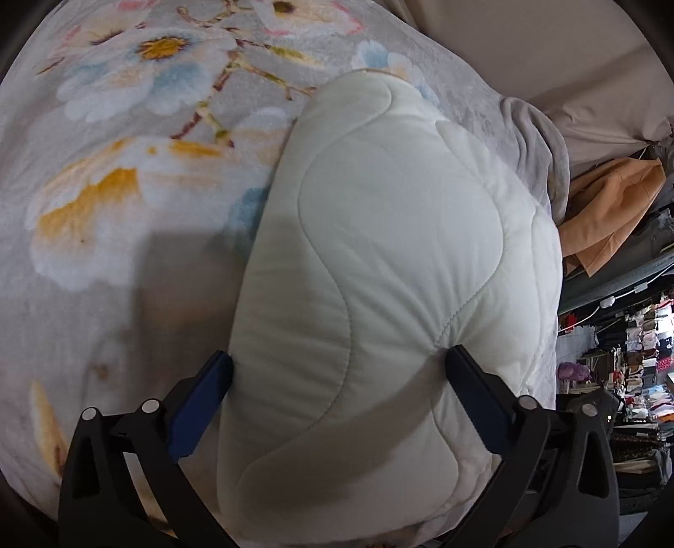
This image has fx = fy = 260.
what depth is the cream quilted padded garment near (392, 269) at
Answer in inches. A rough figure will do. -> That's 4 inches.
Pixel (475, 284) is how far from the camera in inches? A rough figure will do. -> Its depth is about 5 inches.
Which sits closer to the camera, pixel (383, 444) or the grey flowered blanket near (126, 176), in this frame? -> Pixel (383, 444), by the look of it.
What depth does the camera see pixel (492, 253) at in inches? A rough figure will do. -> 5 inches.
